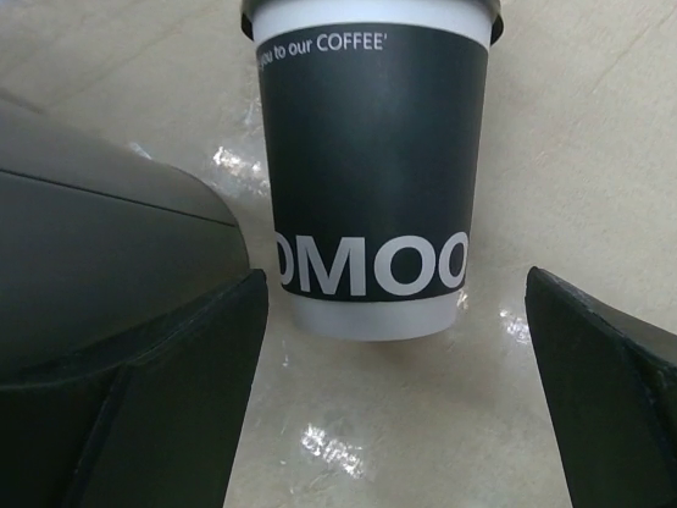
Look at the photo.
Q1. Verify: TCP axis passes within 3cm of the cup at (x=372, y=26). Write 1 for yes and 0 for no.
A1. 0

Q2. How far off is the cup at (x=372, y=26) from whoever took this picture?
A2. about 13.2cm

